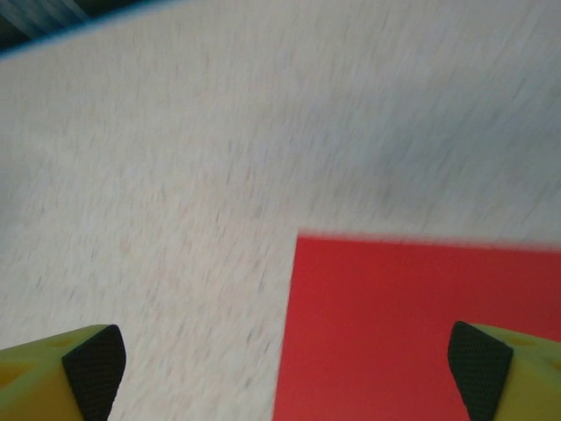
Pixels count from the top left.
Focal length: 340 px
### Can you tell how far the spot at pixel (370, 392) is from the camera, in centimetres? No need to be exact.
Its depth is about 21 centimetres.

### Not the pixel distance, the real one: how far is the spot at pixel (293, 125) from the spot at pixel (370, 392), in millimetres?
211 millimetres or so.

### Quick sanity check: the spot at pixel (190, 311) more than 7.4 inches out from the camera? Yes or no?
Yes

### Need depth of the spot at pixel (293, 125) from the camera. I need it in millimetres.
Its depth is about 297 millimetres.

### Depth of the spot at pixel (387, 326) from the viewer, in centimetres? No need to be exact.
The depth is 22 centimetres.

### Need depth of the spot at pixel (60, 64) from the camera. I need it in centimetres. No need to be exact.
That's 47 centimetres.

